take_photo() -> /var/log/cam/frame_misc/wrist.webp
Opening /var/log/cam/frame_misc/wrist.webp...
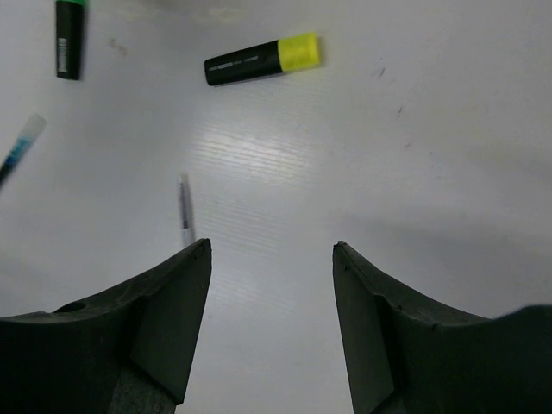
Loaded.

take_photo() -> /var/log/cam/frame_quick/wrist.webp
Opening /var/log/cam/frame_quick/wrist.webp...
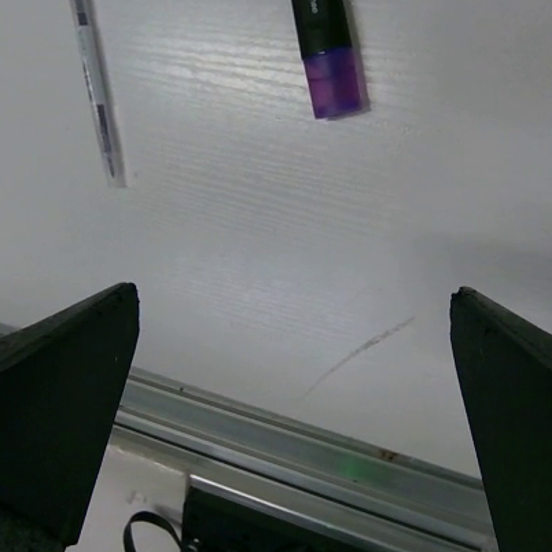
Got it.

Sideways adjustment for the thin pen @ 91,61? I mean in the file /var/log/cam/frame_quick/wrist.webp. 13.5 centimetres left
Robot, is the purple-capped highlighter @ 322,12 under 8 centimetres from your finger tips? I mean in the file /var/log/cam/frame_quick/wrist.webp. No
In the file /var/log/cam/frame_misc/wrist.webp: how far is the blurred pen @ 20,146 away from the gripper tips 37.8 centimetres
